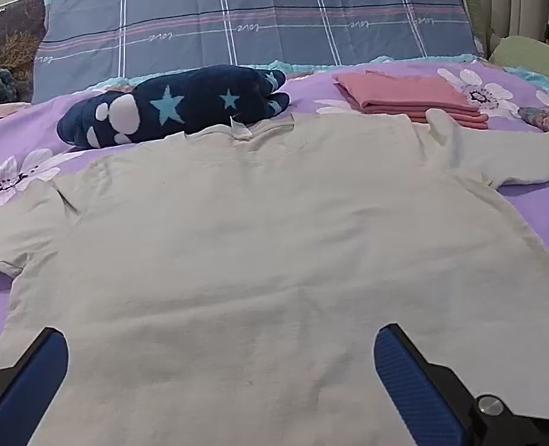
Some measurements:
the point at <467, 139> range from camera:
44 cm
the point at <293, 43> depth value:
99 cm
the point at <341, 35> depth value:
103 cm
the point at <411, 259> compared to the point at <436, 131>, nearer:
The point at <411, 259>
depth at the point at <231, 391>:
20 cm
